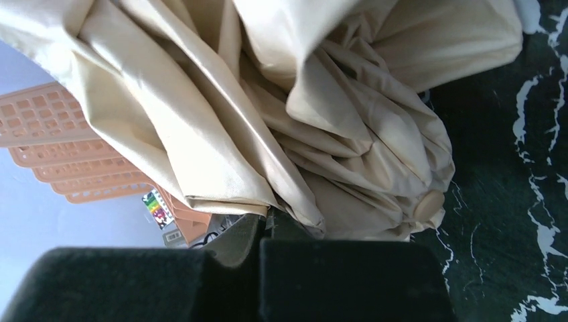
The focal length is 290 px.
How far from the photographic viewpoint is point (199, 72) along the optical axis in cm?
10.9

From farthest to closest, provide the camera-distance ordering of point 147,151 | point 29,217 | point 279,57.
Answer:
point 29,217
point 147,151
point 279,57

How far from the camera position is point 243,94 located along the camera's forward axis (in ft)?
0.353

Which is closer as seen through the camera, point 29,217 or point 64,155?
point 64,155

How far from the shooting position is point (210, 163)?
11.3 cm

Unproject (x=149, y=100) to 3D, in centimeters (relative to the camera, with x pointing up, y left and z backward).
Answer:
(2.3, 4.9, -10.5)

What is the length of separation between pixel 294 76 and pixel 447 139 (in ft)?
0.241

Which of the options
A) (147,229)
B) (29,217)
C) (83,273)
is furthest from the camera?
(147,229)

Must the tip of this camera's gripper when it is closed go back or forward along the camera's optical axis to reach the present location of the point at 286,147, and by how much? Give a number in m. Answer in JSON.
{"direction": "back", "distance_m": 0.026}

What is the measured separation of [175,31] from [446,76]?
4.29 inches

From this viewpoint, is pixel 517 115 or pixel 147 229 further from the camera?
pixel 147 229

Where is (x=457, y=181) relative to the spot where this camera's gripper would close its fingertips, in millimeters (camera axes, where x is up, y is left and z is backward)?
(8, -98, -2)

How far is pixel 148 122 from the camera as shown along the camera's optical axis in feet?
0.414

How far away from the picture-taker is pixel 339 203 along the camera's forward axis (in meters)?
0.129

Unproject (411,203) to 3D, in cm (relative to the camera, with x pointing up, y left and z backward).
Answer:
(-1.8, -5.9, -13.3)

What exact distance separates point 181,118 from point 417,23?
99 mm

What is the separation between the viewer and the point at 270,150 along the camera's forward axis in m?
0.108

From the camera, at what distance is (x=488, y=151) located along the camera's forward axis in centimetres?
13.1

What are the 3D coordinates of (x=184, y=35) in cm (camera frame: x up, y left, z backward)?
(4.5, 3.5, -10.0)

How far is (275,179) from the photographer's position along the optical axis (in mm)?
112

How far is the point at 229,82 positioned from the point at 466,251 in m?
0.160

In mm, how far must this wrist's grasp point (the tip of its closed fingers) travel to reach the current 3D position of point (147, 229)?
796

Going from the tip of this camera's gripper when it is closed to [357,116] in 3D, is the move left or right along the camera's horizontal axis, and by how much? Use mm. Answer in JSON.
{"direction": "right", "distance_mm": 36}

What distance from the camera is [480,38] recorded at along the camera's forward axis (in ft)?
0.355

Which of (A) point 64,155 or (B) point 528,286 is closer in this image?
(B) point 528,286

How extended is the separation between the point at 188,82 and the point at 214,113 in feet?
0.048

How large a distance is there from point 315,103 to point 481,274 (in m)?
0.145
